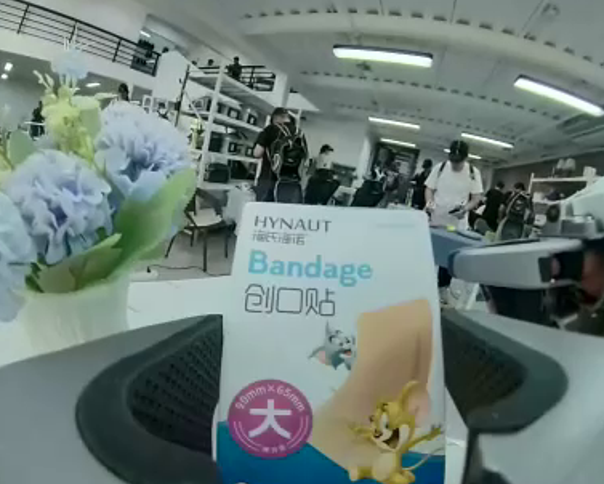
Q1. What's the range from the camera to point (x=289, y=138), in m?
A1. 2.083

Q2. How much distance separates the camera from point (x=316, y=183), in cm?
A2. 302.6

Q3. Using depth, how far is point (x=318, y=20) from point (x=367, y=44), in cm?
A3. 74.7

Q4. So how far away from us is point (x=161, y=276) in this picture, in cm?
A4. 194.0

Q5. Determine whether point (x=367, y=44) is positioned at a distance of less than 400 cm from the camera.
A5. Yes.

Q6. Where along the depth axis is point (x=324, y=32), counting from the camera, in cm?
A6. 228.0

